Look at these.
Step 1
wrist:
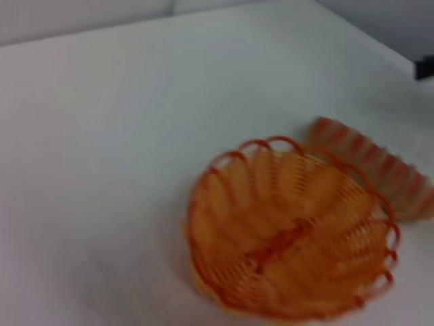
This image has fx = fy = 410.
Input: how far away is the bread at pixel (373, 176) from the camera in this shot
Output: 0.366 metres
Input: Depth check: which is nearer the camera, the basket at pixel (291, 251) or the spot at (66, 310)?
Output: the spot at (66, 310)
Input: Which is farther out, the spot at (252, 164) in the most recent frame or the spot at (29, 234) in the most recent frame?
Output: the spot at (252, 164) in the most recent frame
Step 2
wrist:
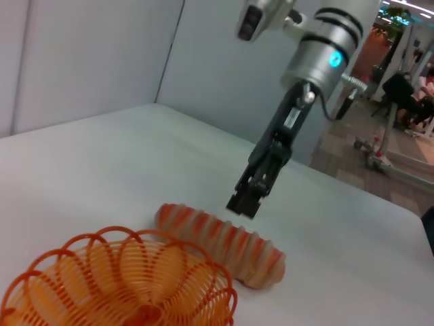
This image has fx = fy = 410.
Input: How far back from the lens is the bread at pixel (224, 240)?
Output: 0.389 metres
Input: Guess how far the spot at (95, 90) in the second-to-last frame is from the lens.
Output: 0.359 metres
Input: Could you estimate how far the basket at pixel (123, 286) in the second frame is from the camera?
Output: 0.319 metres
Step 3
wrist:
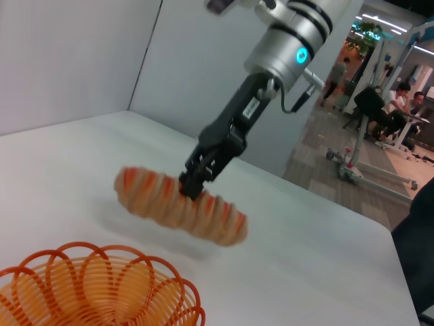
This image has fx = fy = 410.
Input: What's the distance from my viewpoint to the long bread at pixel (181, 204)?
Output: 0.391 metres
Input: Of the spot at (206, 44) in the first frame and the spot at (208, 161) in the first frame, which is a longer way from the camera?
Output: the spot at (206, 44) in the first frame
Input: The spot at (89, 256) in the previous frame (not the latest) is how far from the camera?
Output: 0.305 metres
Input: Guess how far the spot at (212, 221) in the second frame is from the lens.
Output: 0.403 metres
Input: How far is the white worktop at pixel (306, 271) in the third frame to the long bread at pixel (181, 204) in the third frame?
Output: 0.196 metres
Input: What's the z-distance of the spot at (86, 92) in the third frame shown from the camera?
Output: 0.670 metres
